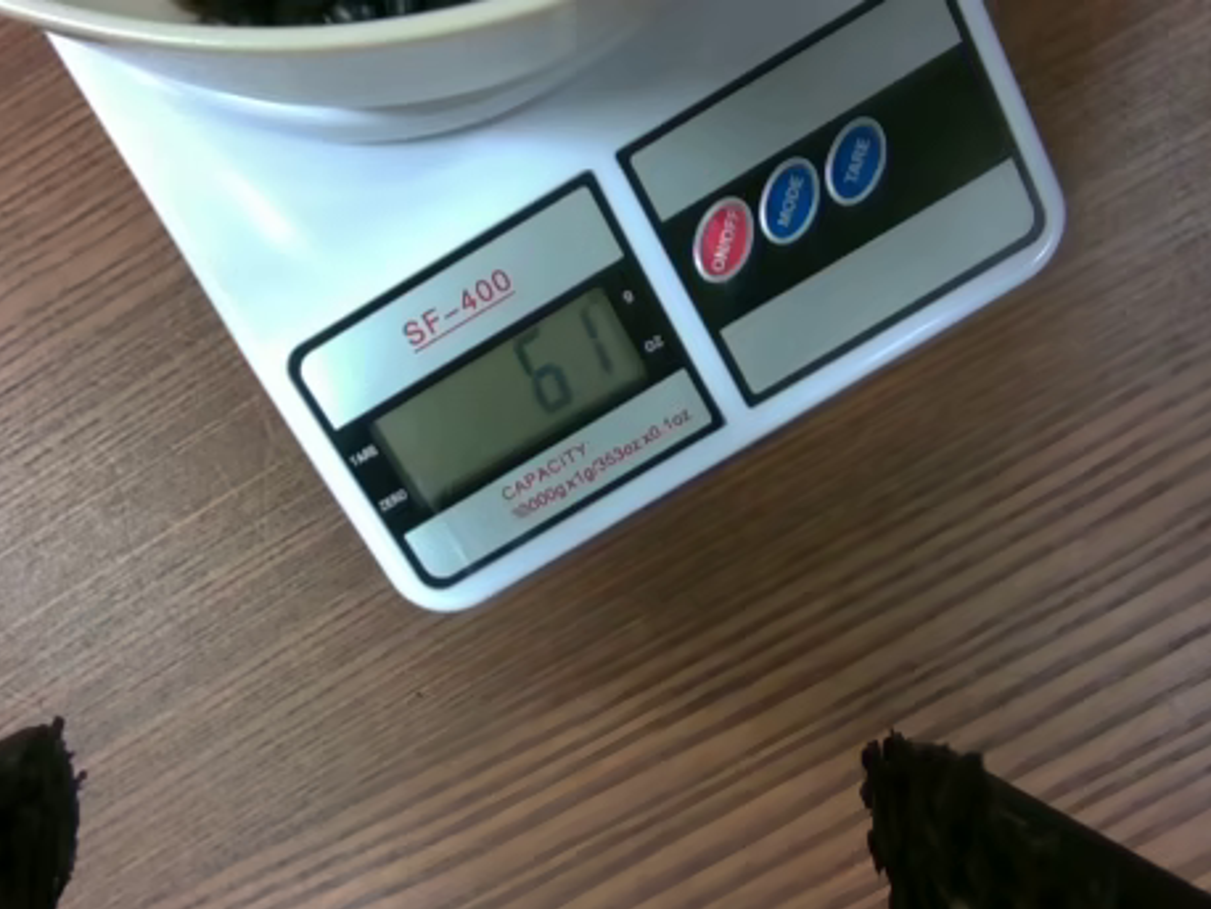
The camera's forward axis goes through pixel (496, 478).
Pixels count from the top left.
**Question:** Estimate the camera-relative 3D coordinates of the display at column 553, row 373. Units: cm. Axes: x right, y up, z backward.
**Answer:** (1.1, 2.0, -16.5)

